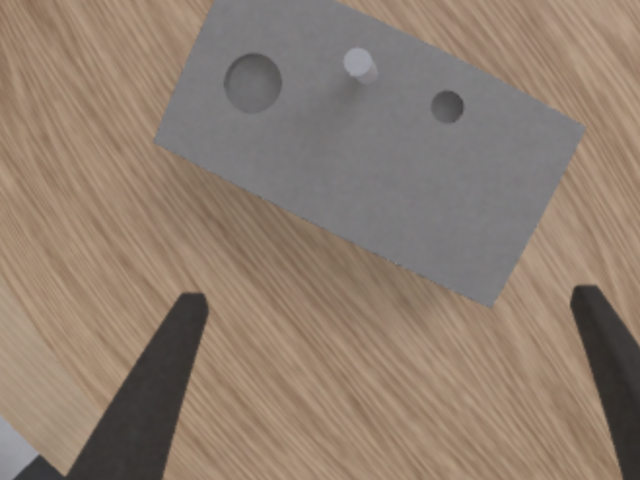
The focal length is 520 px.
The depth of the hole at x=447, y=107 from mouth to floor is 0.2 in.
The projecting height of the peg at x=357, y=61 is 1.5 in.
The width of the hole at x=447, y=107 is 0.5 in.
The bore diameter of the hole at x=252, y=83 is 0.9 in.
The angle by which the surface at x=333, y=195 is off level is 0°.
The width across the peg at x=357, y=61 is 0.3 in.
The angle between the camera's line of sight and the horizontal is 74°.
